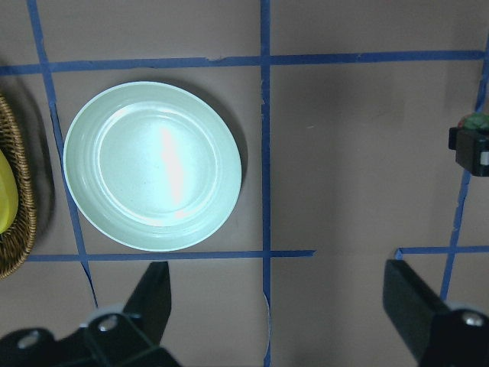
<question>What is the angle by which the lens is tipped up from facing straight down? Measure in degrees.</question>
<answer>20 degrees</answer>
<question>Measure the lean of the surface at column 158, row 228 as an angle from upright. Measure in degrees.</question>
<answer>73 degrees</answer>
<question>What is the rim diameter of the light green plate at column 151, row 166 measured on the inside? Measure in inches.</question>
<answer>7.4in</answer>
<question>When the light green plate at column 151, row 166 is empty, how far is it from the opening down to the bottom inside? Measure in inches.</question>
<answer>0.7in</answer>
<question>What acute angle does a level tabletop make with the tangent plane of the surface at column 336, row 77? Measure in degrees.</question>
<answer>0 degrees</answer>
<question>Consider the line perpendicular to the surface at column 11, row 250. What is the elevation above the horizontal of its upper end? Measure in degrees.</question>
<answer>51 degrees</answer>
